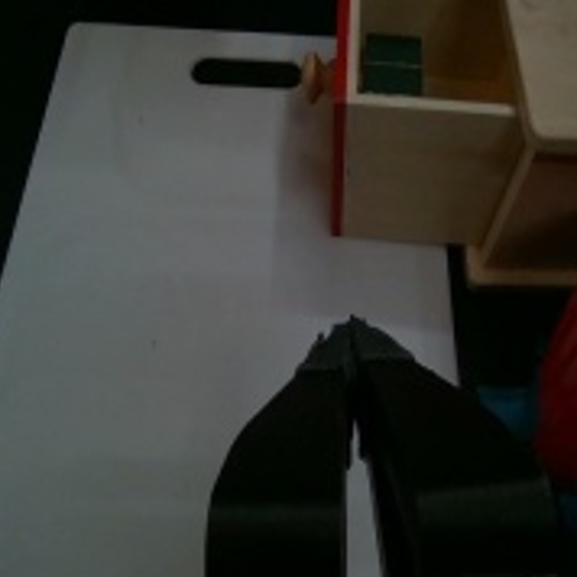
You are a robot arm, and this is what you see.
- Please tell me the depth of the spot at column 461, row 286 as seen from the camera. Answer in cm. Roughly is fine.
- approx. 33cm
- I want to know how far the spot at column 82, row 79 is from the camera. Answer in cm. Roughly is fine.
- approx. 40cm
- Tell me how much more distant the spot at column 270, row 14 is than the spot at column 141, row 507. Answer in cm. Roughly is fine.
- approx. 15cm
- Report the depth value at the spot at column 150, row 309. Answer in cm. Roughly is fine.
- approx. 32cm
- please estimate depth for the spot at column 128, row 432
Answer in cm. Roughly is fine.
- approx. 29cm
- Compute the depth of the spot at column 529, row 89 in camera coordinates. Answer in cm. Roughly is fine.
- approx. 24cm
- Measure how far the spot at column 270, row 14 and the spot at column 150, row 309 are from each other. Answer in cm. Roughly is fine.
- approx. 22cm
